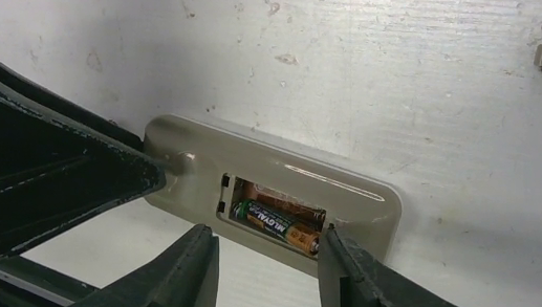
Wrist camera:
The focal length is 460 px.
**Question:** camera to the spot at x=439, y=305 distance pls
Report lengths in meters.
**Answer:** around 0.081 m

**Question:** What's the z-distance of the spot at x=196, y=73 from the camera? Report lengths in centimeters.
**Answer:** around 23.3 cm

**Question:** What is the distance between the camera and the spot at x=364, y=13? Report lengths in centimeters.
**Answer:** around 18.9 cm

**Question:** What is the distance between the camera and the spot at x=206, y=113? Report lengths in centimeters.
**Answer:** around 23.4 cm

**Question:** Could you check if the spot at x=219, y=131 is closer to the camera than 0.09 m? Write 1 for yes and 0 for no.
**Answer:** 0

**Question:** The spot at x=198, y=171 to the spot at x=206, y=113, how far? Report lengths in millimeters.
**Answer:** around 34 mm

